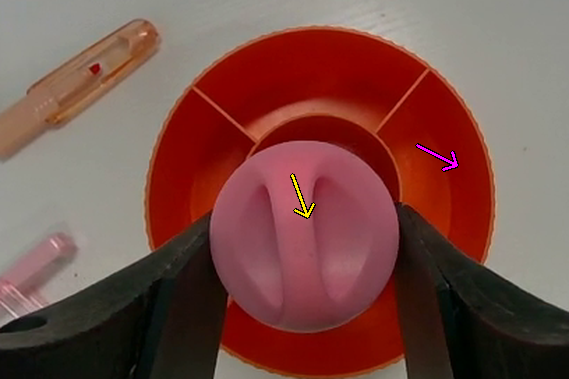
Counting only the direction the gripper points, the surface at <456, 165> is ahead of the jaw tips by 8 centimetres.
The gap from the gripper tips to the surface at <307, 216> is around 3 centimetres.
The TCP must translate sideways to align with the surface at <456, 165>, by 6 centimetres right.
